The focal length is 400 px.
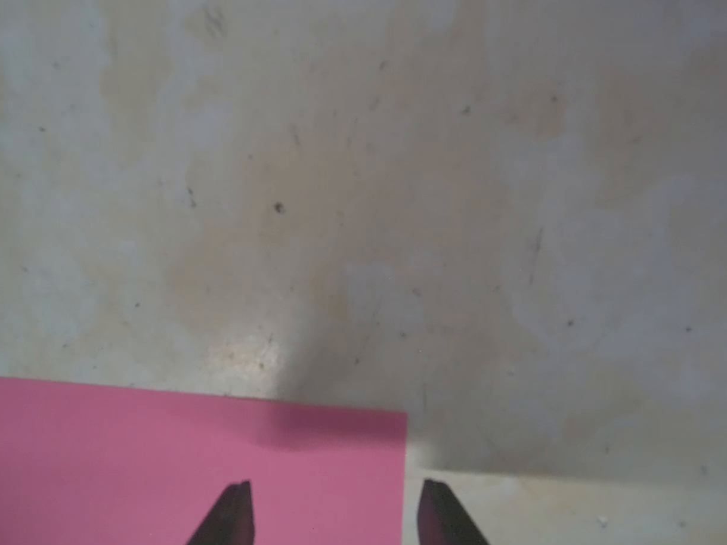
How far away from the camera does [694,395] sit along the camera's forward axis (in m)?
0.095

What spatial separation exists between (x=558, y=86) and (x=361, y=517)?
0.364 feet

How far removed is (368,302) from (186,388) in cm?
5.5

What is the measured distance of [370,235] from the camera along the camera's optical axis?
0.292 feet

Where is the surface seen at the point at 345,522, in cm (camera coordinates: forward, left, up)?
(11.6, 0.6, -6.7)

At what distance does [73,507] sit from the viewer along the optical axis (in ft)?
0.410

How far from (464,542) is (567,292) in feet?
0.167

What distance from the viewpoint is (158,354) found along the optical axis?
0.103 meters

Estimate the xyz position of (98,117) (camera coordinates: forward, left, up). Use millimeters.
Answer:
(85, 59, 32)

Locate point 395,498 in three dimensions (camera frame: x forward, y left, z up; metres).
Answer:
(0.112, -0.008, -0.058)

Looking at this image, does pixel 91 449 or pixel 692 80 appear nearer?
pixel 692 80

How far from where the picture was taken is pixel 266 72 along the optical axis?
0.079 metres

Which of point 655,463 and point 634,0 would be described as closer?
point 634,0

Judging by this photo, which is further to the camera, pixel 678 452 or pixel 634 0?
pixel 678 452

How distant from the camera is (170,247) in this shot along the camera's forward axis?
0.306 feet

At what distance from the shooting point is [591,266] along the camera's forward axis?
0.088m

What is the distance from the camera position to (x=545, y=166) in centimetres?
8.2

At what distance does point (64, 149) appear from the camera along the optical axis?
0.087 metres

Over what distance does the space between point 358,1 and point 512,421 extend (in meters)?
0.093

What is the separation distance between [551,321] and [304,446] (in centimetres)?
6.9

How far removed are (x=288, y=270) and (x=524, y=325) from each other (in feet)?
0.180
